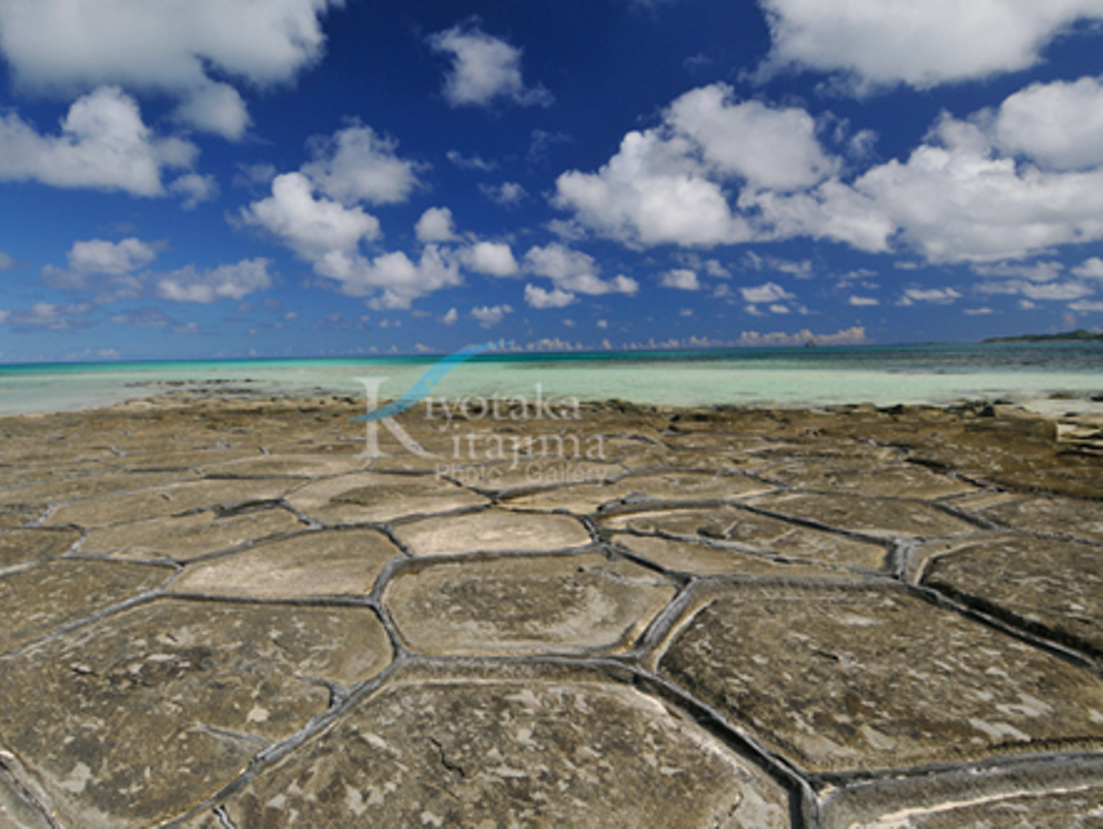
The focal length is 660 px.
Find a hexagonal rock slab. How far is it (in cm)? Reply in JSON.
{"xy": [752, 535], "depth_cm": 344.7}
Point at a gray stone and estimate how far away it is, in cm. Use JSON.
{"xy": [525, 605], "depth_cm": 267.3}
